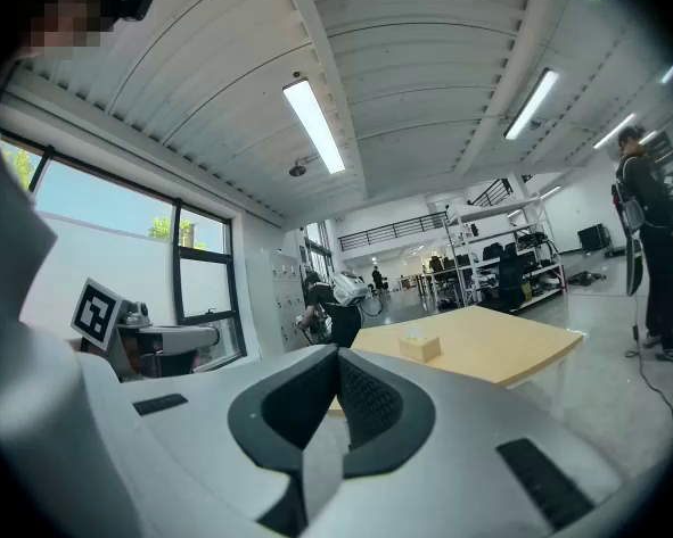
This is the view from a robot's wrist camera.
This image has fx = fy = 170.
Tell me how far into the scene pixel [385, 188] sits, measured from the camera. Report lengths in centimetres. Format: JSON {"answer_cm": 292}
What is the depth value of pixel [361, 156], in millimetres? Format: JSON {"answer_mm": 2100}
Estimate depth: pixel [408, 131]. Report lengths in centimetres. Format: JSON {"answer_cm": 168}
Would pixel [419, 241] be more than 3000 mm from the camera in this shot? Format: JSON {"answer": true}
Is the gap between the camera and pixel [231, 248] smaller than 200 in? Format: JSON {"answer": true}
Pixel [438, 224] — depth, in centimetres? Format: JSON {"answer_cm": 474}
